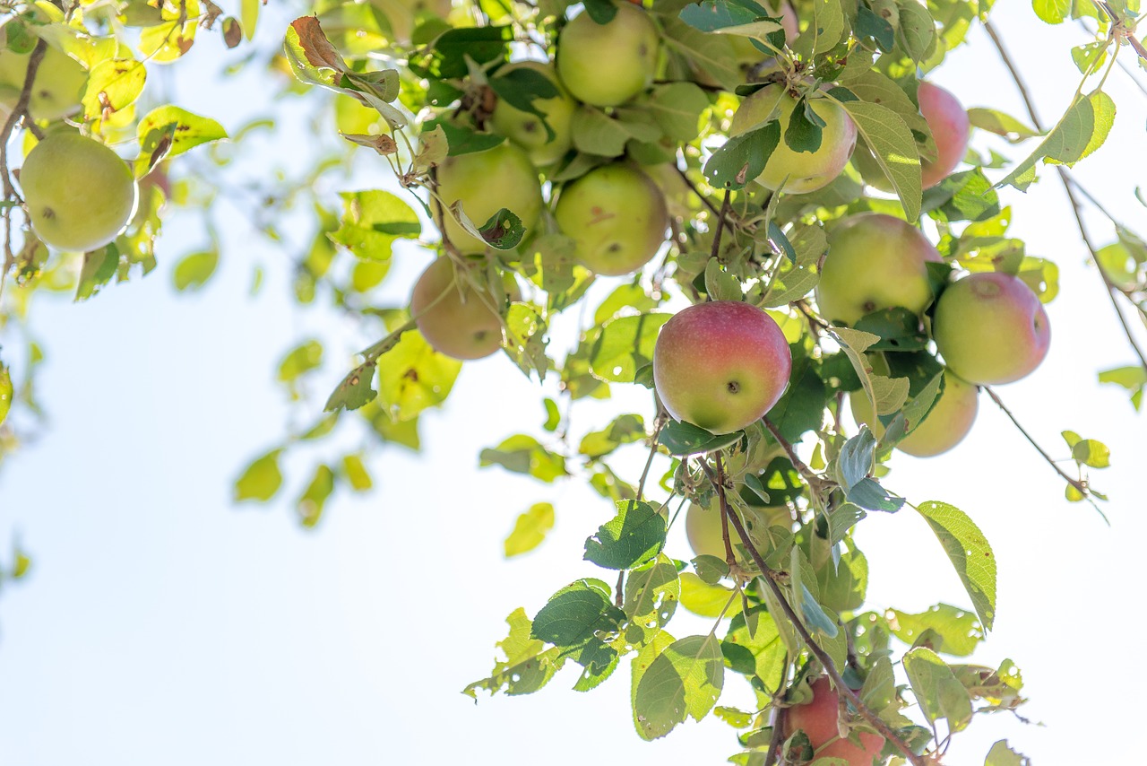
[request] The unripe apple located at x=720, y=365 is how far from the camera?
(A) 28 inches (B) 15 inches
[reply] A
[request] The thin twig located at x=1036, y=445 is how far from the camera?
(A) 63 inches (B) 33 inches (C) 220 inches (D) 118 inches
[reply] B
[request] The green leaf located at x=966, y=555 is how far from the camera?
(A) 29 inches (B) 17 inches
[reply] A
[request] The spot at x=972, y=563 is how far from the camera?
(A) 50 inches (B) 88 inches (C) 29 inches (D) 153 inches
[reply] C
[request] The spot at x=933, y=246 is how far from the camera?
(A) 35 inches (B) 10 inches (C) 23 inches (D) 16 inches
[reply] A
